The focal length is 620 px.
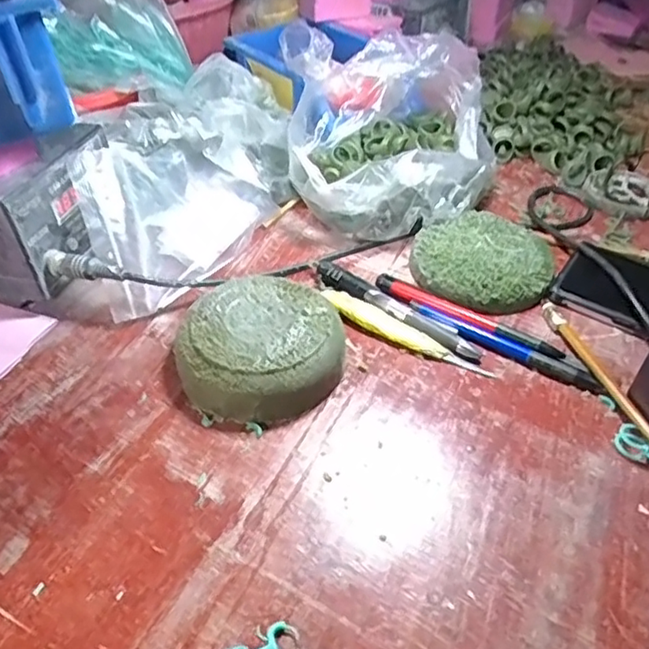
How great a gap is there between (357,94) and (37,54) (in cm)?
29.3

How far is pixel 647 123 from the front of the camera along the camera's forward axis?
0.70 metres

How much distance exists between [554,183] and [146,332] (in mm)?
401

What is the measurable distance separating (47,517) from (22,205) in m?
0.20

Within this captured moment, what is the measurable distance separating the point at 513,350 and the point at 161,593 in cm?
26.3

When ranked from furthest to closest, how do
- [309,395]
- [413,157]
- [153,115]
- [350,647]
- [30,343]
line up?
[153,115] > [413,157] > [30,343] > [309,395] > [350,647]

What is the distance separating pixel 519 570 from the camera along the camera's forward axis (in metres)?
0.31

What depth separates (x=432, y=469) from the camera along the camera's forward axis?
0.35m

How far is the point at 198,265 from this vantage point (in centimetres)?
48.0

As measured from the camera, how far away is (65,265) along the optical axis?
42.5 cm

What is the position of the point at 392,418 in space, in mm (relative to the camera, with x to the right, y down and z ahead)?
(41, 57, 375)

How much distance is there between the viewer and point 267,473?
350 millimetres

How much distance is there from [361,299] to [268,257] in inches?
3.78

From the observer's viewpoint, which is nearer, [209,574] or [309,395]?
[209,574]

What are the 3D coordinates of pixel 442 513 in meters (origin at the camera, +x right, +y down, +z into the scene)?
(0.063, 0.101, 0.333)

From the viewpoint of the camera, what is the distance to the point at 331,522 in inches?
12.94

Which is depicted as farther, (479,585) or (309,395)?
(309,395)

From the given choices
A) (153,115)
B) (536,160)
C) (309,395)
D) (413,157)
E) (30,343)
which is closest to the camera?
(309,395)

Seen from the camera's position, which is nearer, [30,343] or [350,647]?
[350,647]

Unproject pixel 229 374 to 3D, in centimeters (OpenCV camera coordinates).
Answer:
(-5.6, 2.9, 36.3)

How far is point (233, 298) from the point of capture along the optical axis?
1.323 feet

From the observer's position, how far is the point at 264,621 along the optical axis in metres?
0.29

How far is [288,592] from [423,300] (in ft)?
0.75
